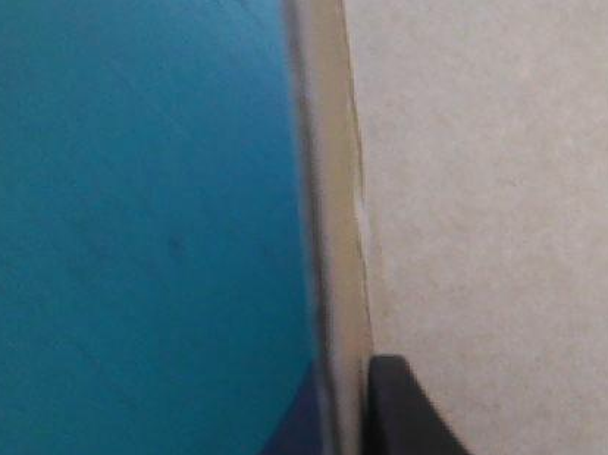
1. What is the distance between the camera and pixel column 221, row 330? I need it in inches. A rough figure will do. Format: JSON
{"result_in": 11}
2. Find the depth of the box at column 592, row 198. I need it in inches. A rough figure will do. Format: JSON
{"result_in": 9}
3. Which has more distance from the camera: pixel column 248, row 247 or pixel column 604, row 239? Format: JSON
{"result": "pixel column 248, row 247"}
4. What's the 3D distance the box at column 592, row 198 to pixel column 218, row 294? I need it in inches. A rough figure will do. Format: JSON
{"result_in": 5}
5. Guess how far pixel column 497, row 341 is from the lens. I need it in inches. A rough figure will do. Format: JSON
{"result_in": 9}
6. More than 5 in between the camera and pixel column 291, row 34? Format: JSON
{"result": true}
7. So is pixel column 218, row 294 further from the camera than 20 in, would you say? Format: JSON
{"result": false}
